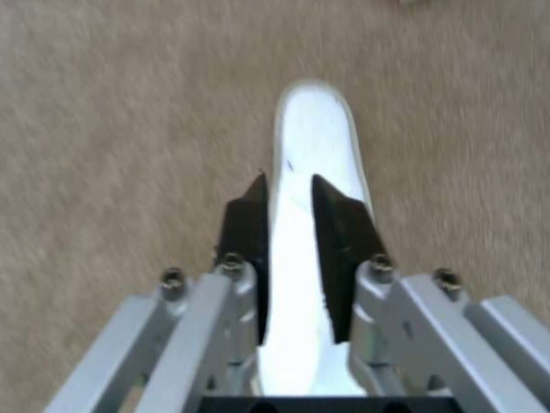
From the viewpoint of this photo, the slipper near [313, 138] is 30 centimeters away.
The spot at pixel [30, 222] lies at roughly 29 centimeters from the camera.
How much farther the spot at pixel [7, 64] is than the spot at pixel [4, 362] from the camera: 13 centimeters.
